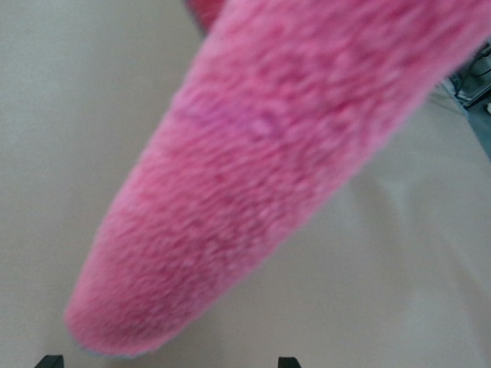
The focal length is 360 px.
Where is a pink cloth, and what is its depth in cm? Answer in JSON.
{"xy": [299, 86], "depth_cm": 11.3}
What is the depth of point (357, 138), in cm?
11.9
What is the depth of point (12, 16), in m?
0.400
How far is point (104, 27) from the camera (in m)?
0.448
